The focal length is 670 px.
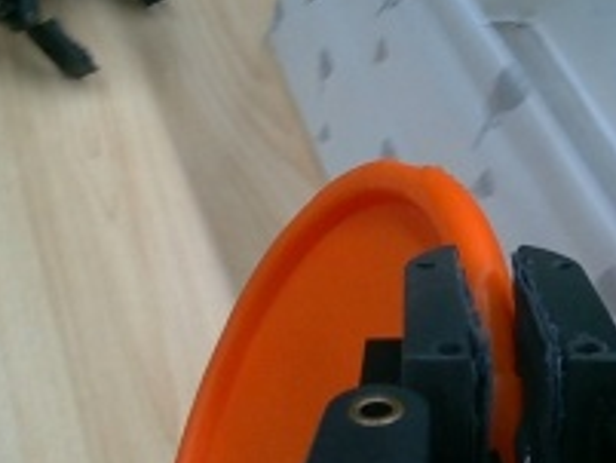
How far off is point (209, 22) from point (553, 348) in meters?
0.50

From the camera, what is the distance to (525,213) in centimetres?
26.3

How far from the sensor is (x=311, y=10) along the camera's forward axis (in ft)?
1.42

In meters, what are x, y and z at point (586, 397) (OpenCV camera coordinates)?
(0.033, 0.019, 0.073)

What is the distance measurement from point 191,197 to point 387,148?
138 mm

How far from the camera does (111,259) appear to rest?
1.335ft

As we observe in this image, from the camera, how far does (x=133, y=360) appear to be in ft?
1.23

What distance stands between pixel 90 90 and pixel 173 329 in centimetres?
18.4

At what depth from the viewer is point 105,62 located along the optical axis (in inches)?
19.41

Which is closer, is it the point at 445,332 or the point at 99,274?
the point at 445,332

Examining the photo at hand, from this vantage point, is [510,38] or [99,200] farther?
[510,38]

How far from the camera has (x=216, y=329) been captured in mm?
392

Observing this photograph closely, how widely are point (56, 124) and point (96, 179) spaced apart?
0.160 feet

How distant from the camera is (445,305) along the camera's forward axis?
0.09 metres

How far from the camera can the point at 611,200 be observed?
1.672 ft

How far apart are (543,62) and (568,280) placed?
1.820ft

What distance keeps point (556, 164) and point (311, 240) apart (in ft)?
0.34

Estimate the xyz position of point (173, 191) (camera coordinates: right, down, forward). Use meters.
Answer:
(-0.081, -0.025, 0.441)

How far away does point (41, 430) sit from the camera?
1.142 ft

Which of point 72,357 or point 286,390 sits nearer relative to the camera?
point 286,390

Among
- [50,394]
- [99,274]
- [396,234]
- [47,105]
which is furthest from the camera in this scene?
[47,105]

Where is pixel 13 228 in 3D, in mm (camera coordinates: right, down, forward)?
(-161, -1, 409)

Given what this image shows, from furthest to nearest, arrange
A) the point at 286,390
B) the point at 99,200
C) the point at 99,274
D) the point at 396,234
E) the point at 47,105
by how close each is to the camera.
1. the point at 47,105
2. the point at 99,200
3. the point at 99,274
4. the point at 286,390
5. the point at 396,234
